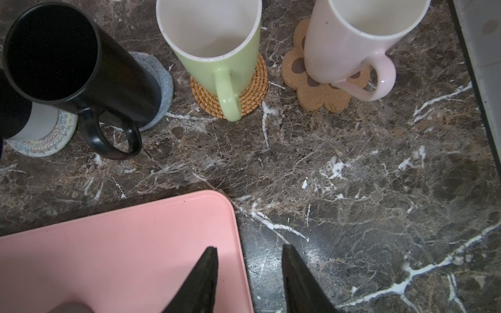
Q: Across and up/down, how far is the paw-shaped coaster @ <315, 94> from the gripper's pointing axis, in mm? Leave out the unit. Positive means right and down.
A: (87, -52)
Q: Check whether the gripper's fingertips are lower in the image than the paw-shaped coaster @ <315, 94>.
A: Yes
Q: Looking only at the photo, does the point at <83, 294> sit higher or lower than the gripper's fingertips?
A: Lower
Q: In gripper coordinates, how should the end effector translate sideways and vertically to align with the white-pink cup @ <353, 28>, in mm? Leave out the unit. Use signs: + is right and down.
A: (77, -109)
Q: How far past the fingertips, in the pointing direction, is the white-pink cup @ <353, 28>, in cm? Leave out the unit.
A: 9.7
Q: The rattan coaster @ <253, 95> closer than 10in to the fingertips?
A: Yes
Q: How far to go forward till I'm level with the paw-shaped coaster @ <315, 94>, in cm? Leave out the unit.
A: 18.3
